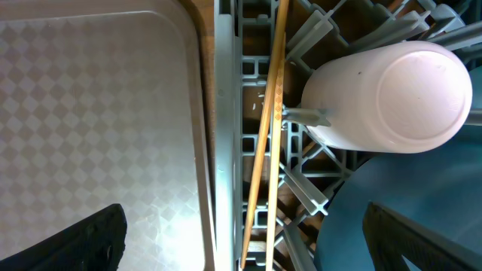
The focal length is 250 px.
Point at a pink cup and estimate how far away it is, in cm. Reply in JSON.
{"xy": [392, 95], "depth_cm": 11.9}
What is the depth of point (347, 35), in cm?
21.9
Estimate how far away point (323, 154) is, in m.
0.223
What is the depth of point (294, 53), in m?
0.188
